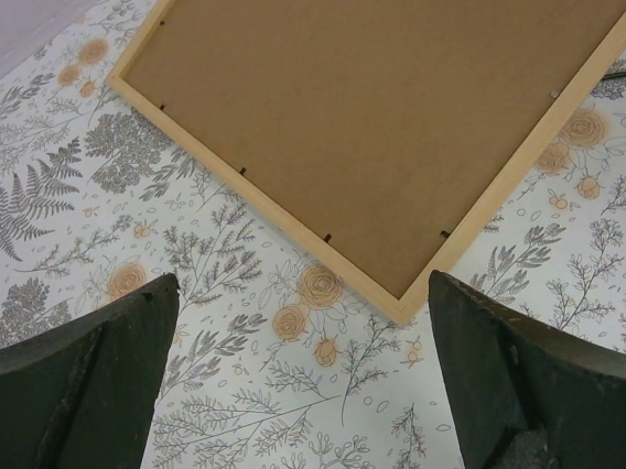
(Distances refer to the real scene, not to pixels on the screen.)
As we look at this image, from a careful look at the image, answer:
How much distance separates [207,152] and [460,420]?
1.165 feet

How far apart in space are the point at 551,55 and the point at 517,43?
0.03 meters

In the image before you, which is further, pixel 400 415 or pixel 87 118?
pixel 87 118

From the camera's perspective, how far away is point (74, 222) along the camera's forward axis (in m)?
0.43

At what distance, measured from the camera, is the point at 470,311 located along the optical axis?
0.370ft

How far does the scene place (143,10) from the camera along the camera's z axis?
0.52 meters

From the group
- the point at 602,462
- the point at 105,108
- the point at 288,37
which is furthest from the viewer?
the point at 105,108

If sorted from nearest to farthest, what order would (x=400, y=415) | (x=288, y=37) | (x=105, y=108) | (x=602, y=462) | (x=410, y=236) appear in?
1. (x=602, y=462)
2. (x=400, y=415)
3. (x=410, y=236)
4. (x=288, y=37)
5. (x=105, y=108)

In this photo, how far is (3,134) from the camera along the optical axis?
0.49 metres

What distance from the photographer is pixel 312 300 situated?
1.187 ft

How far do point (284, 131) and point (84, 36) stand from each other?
12.66 inches

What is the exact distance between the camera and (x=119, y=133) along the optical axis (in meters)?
0.46

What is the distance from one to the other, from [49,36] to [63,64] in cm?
5.7

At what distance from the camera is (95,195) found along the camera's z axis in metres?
0.44

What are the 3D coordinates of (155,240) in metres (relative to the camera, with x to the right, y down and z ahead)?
(-0.149, 0.006, 0.407)

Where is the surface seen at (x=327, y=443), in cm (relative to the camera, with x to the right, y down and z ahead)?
(1.1, 15.6, 32.3)

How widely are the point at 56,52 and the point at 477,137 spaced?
0.50 meters

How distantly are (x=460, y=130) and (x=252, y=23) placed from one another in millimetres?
230

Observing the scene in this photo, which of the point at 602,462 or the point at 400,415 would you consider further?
the point at 400,415

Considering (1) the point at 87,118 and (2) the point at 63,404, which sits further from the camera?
(1) the point at 87,118

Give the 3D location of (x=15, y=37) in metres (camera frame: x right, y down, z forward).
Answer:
(-0.365, -0.242, 0.518)

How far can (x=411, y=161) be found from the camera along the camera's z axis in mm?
358

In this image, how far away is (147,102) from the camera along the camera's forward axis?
450 mm
